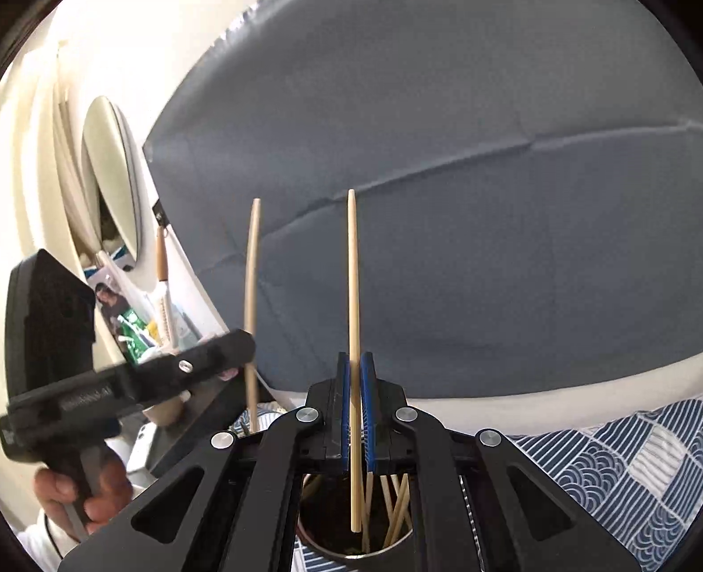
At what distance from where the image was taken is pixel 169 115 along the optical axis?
1.078 feet

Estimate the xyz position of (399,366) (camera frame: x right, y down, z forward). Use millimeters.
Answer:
(68, 113, 370)

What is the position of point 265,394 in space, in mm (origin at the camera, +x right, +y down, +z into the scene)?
(-207, 263, 604)

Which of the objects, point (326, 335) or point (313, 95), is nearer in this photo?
point (313, 95)

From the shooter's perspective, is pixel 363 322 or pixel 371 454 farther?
pixel 363 322

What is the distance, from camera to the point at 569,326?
23.0 cm

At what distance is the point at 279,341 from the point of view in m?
0.471

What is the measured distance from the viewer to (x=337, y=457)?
0.064 metres

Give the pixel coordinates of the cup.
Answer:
[394, 547]

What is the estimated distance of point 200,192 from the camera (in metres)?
0.378

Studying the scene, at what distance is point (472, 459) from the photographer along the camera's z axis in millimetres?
64

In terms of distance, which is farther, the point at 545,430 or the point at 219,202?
the point at 219,202

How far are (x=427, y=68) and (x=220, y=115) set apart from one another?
27.3cm

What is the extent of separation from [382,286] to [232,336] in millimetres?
209

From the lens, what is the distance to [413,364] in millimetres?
356

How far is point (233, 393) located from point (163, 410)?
0.171 m

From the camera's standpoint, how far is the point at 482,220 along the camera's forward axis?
227mm

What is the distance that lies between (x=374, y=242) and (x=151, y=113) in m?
0.511
